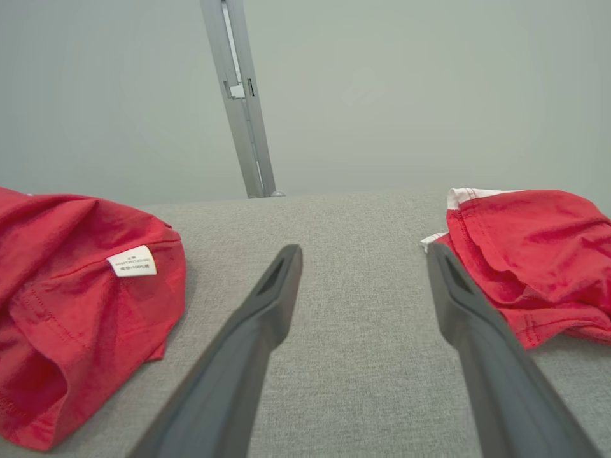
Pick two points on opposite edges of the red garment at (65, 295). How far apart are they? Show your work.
Real size ≈ 15.9 cm
Edge pixels: (65, 194), (65, 436)
Size in pixels = 436 − 194 = 242 px
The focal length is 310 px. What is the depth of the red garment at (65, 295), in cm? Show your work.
Depth = focal length × real size ÷ size in pixels = 310 × 15.9 ÷ 242 = 20.4 cm
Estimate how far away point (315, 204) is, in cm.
43.2
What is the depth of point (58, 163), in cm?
71.7
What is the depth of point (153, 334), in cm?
22.4
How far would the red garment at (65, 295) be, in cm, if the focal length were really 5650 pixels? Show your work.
Depth = focal length × real size ÷ size in pixels = 5650 × 15.9 ÷ 242 = 371.2 cm
